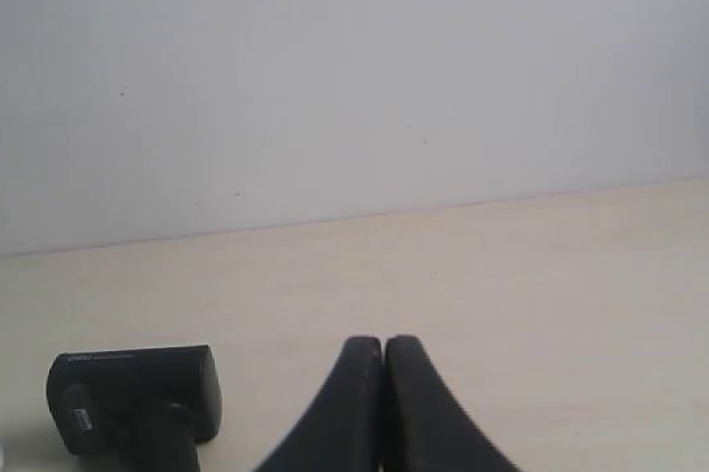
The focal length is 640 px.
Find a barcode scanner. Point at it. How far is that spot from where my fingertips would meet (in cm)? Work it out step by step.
Where the fingertips would meet: at (376, 376), depth ≈ 12.0 cm
Barcode scanner: at (142, 405), depth ≈ 39.0 cm
Ahead = object depth - fingertip depth = 39.0 - 12.0 = 27.0 cm
Right of the fingertips ≈ -14.3 cm
Down from the fingertips ≈ 8.9 cm
Straight-line distance = √(ahead² + right² + down²) = √(27.0² + (-14.3)² + 8.9²) = 31.8 cm
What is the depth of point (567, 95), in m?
0.672
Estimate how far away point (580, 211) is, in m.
0.681
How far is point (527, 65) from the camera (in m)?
0.655
